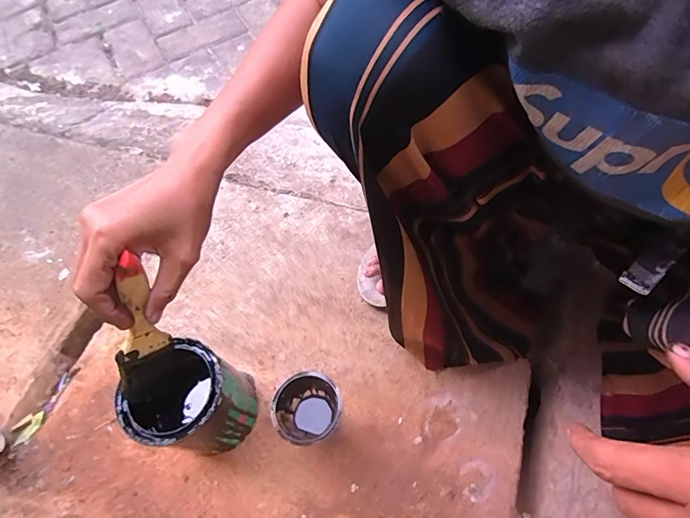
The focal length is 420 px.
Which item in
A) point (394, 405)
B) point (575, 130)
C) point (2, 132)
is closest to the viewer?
point (575, 130)

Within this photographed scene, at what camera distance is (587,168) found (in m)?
0.232

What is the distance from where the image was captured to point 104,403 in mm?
534

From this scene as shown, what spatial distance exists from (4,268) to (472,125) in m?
0.677

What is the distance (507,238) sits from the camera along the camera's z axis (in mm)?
546

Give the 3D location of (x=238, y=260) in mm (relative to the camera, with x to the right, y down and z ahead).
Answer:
(-151, 3, 616)

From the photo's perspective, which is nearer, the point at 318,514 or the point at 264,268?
the point at 318,514

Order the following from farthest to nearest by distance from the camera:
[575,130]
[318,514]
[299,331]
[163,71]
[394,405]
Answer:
[163,71] → [299,331] → [394,405] → [318,514] → [575,130]

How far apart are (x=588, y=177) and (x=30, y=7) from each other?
1.355m

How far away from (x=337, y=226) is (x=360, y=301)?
12.3 centimetres

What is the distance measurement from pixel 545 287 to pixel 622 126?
37.4cm

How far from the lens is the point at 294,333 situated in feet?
1.826

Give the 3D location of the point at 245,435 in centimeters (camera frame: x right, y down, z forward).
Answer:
(-11.4, 20.7, 49.5)

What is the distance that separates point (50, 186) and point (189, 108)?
0.960 feet

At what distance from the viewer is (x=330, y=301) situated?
22.52 inches

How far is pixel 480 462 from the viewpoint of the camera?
462 mm

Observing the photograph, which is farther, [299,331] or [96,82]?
[96,82]

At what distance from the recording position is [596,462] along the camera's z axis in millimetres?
176

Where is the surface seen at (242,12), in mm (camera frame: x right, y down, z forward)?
(-240, -580, 1037)

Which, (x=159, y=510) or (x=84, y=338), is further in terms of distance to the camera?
(x=84, y=338)

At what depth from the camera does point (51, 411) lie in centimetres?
53.8

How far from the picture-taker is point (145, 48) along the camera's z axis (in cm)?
99.1

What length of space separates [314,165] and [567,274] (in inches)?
16.62
